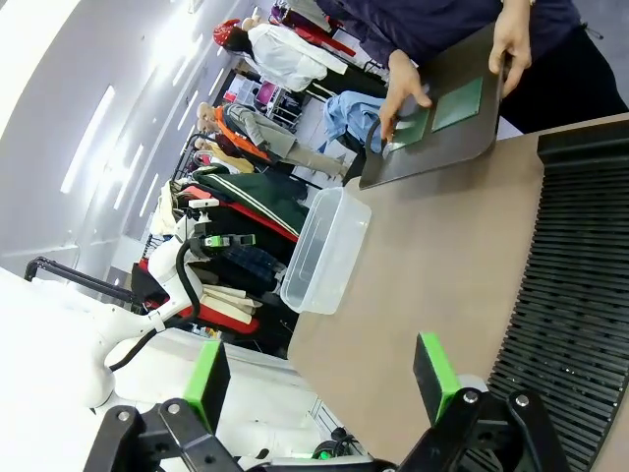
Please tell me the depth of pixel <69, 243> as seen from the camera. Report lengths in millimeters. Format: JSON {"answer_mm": 3262}
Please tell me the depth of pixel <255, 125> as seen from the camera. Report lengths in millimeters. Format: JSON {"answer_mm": 3168}
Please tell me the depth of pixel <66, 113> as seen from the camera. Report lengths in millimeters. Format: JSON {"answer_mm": 2164}
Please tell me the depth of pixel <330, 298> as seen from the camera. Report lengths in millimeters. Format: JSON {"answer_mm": 857}
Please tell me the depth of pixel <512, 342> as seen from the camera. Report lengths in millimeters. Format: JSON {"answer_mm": 376}
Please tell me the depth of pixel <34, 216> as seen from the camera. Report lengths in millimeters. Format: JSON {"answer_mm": 2228}
